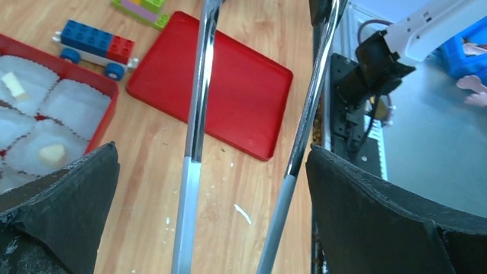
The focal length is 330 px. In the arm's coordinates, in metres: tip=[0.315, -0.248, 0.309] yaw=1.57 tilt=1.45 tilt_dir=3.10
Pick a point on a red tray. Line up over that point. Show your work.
Red tray: at (250, 79)
Where the gripper would land: (138, 250)
Error right in the image ≈ 0.159 m
Error up in the image ≈ 0.290 m
Image right, in the arm's axes = (cos(yaw), sin(yaw)) = (cos(1.57), sin(1.57)) = (0.001, 1.000)
Image up, in the arm's axes = (-sin(yaw), cos(yaw)) = (-1.000, 0.001)
Move = error right · image right + error up · image up = 0.159 · (0.001, 1.000) + 0.290 · (-1.000, 0.001) = (-0.290, 0.159) m
Target = tip + move = (0.315, -0.248) + (-0.290, 0.159) = (0.025, -0.089) m
Length of the move = √((-0.290)² + 0.159²) = 0.331 m
Lined up before moving (within 0.02 m)? 0.331 ≥ 0.02, so no
